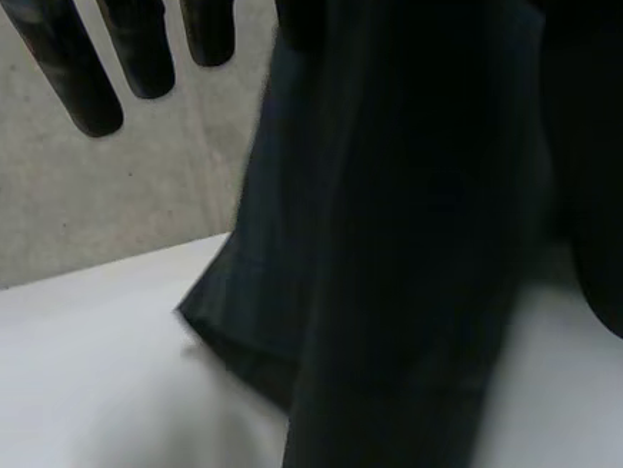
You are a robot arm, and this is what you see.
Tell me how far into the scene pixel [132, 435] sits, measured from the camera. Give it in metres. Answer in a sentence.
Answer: Along the camera's viewing axis, pixel [132, 435] is 0.241 metres out.
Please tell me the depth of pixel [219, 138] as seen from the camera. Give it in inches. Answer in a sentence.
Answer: The range from the camera to pixel [219, 138] is 25.1 inches.
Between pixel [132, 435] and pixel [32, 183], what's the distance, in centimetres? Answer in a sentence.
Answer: A straight line from pixel [132, 435] to pixel [32, 183] would be 42.1 centimetres long.
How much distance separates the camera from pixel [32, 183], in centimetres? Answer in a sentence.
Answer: Relative to the camera, pixel [32, 183] sits at a depth of 57.9 centimetres.
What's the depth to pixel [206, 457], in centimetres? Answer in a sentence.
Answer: Pixel [206, 457] appears at a camera distance of 21.9 centimetres.
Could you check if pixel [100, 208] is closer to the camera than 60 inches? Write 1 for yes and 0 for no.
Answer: 1
